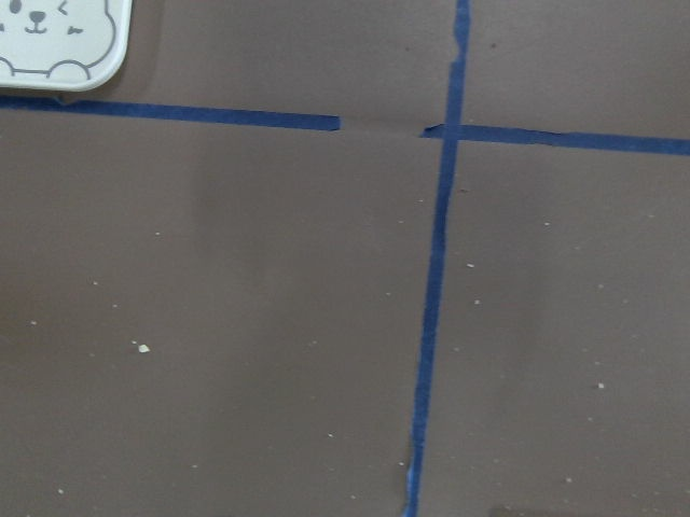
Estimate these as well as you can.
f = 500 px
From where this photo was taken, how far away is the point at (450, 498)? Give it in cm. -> 31.8 centimeters
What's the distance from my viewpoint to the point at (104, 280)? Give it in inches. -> 13.5 inches
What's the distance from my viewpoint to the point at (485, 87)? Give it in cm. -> 32.2 centimeters
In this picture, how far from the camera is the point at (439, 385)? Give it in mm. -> 321 millimeters
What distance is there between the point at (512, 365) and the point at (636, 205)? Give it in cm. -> 12.8 centimeters
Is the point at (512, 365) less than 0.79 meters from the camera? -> yes
